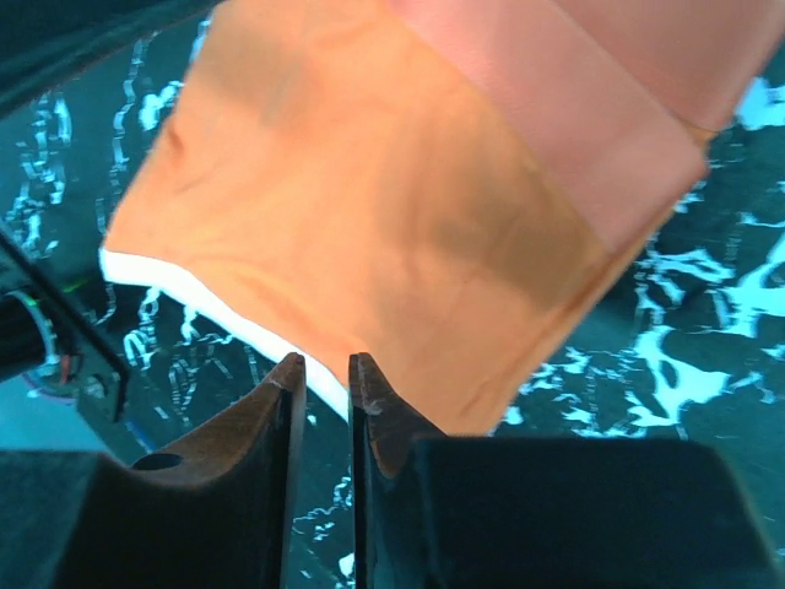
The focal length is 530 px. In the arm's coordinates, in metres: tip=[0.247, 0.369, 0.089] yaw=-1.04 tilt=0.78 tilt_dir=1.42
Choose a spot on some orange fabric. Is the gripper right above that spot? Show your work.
Orange fabric: at (410, 190)
Going straight down, the gripper lands at: (432, 292)
Gap right in the image ≈ -0.010 m
Gap up in the image ≈ 0.036 m
Image right, in the arm's axes = (cos(yaw), sin(yaw)) = (cos(-1.04), sin(-1.04)) = (0.506, -0.862)
Image up, in the arm's axes = (-sin(yaw), cos(yaw)) = (0.862, 0.506)
Move = gap right × image right + gap up × image up = -0.010 × (0.506, -0.862) + 0.036 × (0.862, 0.506) = (0.026, 0.027) m
New position = tip + move = (0.247, 0.369) + (0.026, 0.027) = (0.273, 0.396) m
Distance to move = √(0.026² + 0.027²) = 0.037 m
Lined up (within 0.02 m)? 0.037 ≥ 0.02, so no
